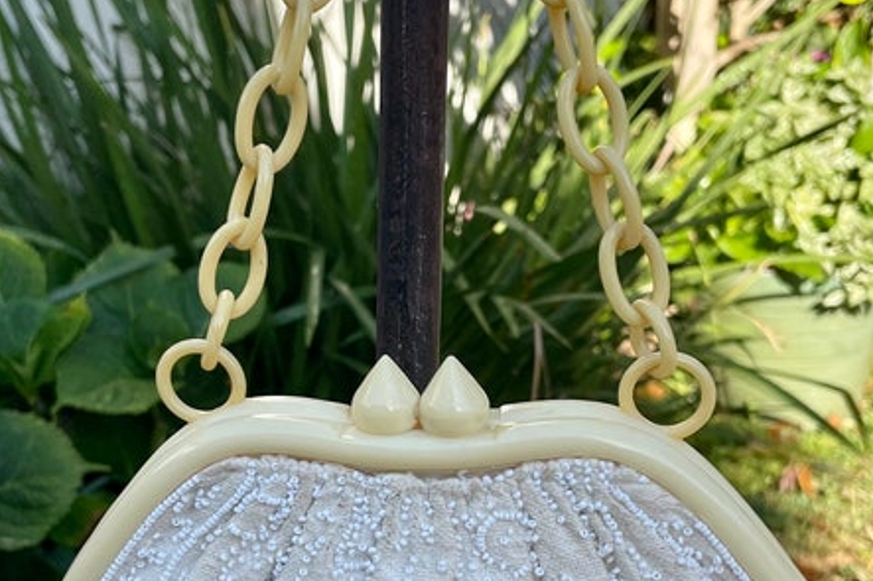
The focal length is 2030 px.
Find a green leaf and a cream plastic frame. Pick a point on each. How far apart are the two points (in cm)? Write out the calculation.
Green leaf: pixel (12, 481), depth ~ 88.3 cm
Cream plastic frame: pixel (458, 455), depth ~ 52.0 cm
Offset across the image ~ 19.5 cm
Depth offset = 88.3 - 52.0 = 36.3 cm
Total distance = sqrt(offset across the image**2 + depth offset**2) = sqrt(19.5**2 + 36.3**2) = 41.2 cm
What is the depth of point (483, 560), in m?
0.530
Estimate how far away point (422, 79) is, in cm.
55.9
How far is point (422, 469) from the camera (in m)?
0.524
